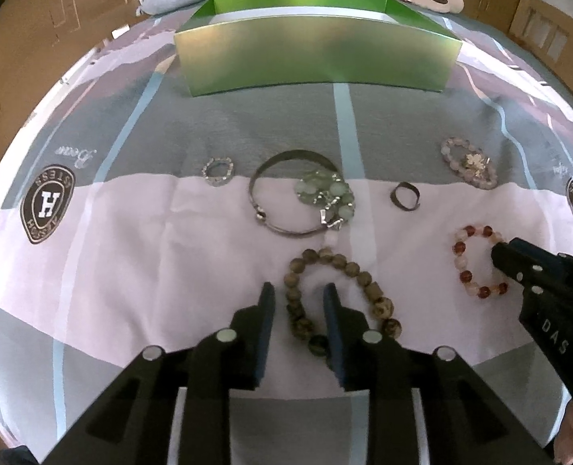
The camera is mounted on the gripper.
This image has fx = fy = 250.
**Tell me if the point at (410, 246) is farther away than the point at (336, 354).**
Yes

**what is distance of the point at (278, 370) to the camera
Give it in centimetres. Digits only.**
10.6

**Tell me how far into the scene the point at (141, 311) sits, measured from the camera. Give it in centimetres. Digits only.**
11.8

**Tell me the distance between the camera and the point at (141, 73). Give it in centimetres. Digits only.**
23.9

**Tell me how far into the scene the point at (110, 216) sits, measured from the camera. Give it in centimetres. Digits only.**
14.6

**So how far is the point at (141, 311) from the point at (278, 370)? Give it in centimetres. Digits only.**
8.2

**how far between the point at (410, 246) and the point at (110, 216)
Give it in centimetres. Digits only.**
20.2

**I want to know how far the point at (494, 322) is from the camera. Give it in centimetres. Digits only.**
10.5

